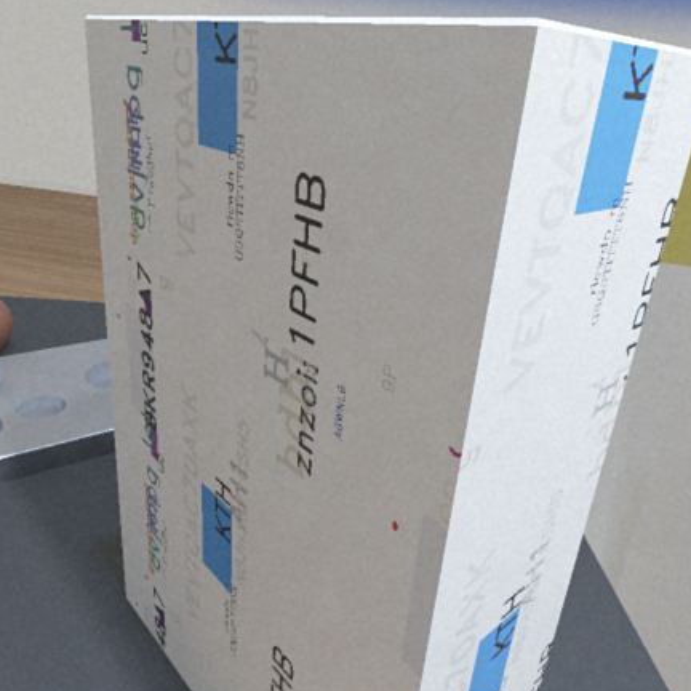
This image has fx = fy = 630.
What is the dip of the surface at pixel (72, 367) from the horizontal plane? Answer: 0°
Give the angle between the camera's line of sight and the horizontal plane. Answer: 24°
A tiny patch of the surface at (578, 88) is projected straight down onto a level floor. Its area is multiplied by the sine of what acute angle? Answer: 0°
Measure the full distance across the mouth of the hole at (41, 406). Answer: 1.0 inches
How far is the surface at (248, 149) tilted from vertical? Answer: 0°
